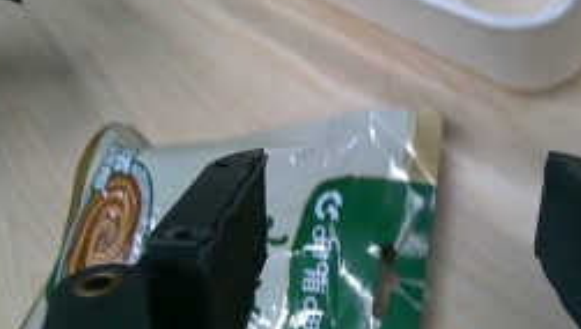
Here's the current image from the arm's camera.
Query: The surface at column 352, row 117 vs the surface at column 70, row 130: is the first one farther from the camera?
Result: no
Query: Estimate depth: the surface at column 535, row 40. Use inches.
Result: 5.6
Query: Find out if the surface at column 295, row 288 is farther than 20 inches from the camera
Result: no
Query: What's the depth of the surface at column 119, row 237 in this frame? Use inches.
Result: 8.6
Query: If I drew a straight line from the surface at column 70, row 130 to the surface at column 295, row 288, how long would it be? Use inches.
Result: 7.1
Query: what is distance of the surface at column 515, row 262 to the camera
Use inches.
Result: 6.3
